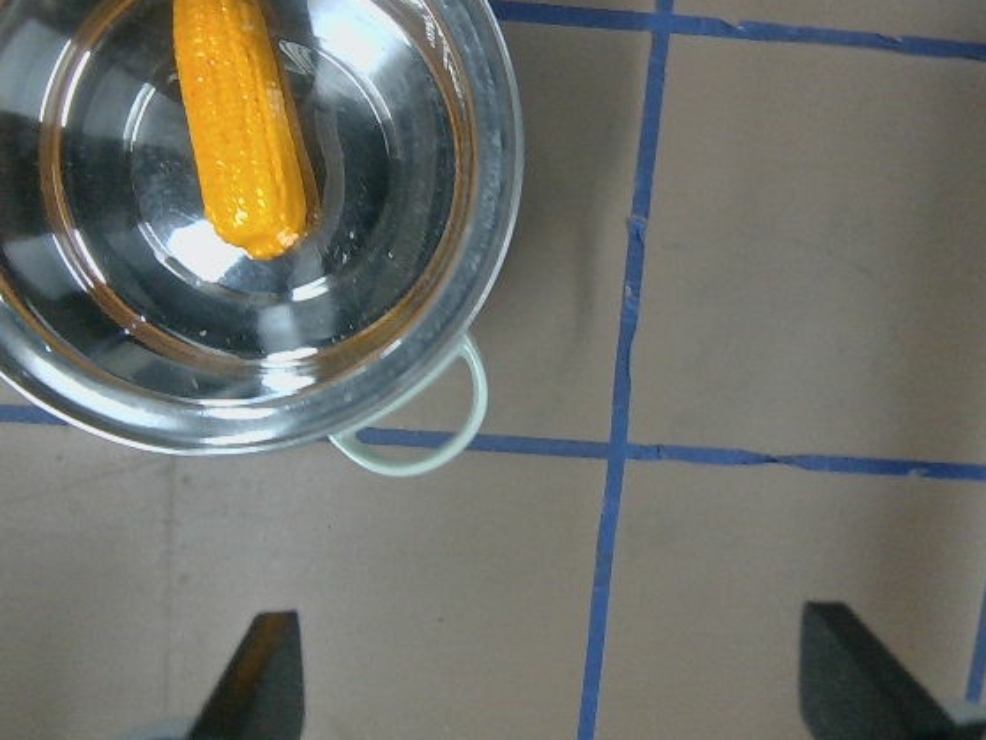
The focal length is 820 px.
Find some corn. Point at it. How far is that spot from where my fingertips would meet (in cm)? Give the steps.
Where the fingertips would meet: at (545, 628), depth ≈ 16.0 cm
Corn: at (255, 170), depth ≈ 35.0 cm
Ahead = object depth − fingertip depth = 35.0 − 16.0 = 19.0 cm
Right of the fingertips ≈ -10.9 cm
Down from the fingertips ≈ -12.7 cm
Total distance = √(ahead² + right² + down²) = √(19.0² + (-10.9)² + (-12.7)²) = 25.3 cm
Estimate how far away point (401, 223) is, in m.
0.415
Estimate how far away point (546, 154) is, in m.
0.445
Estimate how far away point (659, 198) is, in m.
0.451
